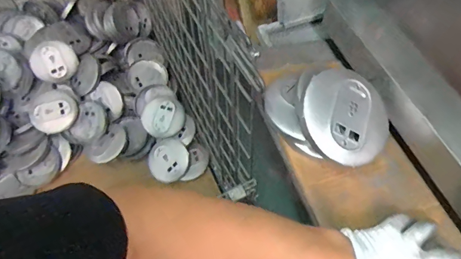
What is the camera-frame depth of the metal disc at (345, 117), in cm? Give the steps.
Edges: (344, 68), (345, 166)
Physical span across the line of sight: about 13.3 cm
Apparent span = sqrt((345 - 344)^2 + (166 - 68)^2) = 98 px
Focal length: about 360 px
Depth = focal length * physical span / apparent span = 360 * 13.3 / 98 = 48.9 cm
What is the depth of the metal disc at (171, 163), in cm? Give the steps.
Edges: (169, 137), (169, 183)
Physical span across the line of sight: about 14.1 cm
Apparent span = 183 - 137 = 46 px
Depth = focal length * physical span / apparent span = 360 * 14.1 / 46 = 110.3 cm
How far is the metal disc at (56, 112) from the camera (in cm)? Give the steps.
Edges: (27, 111), (78, 111)
Physical span across the line of sight: about 15.6 cm
Apparent span = 78 - 27 = 51 px
Depth = focal length * physical span / apparent span = 360 * 15.6 / 51 = 110.1 cm
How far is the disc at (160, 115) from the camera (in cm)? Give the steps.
Edges: (140, 117), (185, 117)
Physical span across the line of sight: about 14.4 cm
Apparent span = 185 - 140 = 45 px
Depth = focal length * physical span / apparent span = 360 * 14.4 / 45 = 115.2 cm
